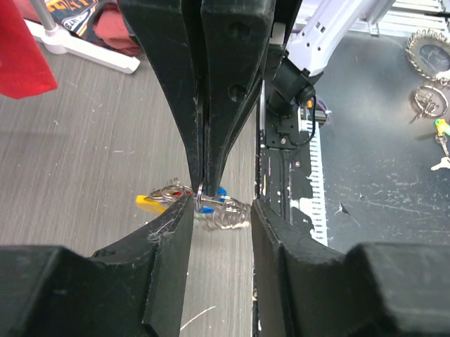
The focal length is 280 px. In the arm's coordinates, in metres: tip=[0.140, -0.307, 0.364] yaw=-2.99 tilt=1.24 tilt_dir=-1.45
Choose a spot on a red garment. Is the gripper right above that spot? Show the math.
Red garment: at (25, 73)
Going straight down, the gripper lands at: (216, 216)
Gap right in the picture ≈ -0.261 m
Gap up in the picture ≈ 0.220 m
Picture right, in the arm's axes = (cos(yaw), sin(yaw)) = (cos(-2.99), sin(-2.99)) = (-0.989, -0.151)
Picture up, in the arm's axes = (-sin(yaw), cos(yaw)) = (0.151, -0.989)
Move = gap right × picture right + gap up × picture up = -0.261 × (-0.989, -0.151) + 0.220 × (0.151, -0.989) = (0.291, -0.178) m
Target = tip + move = (0.140, -0.307) + (0.291, -0.178) = (0.431, -0.485) m
Length of the move = √(0.291² + (-0.178)²) = 0.341 m
Lined up (within 0.02 m)? 0.341 ≥ 0.02, so no
